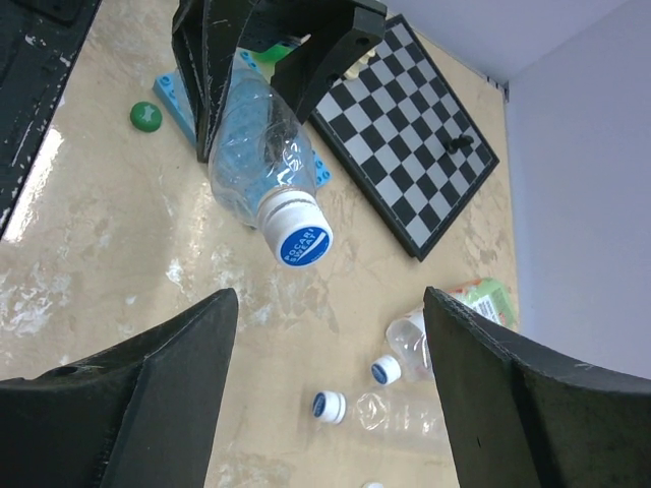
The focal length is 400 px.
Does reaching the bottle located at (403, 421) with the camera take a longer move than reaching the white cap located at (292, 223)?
yes

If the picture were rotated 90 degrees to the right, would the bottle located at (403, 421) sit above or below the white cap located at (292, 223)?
below

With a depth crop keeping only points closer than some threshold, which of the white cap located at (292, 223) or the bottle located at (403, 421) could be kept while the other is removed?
the white cap

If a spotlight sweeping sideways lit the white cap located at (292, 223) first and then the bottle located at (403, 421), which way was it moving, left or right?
right

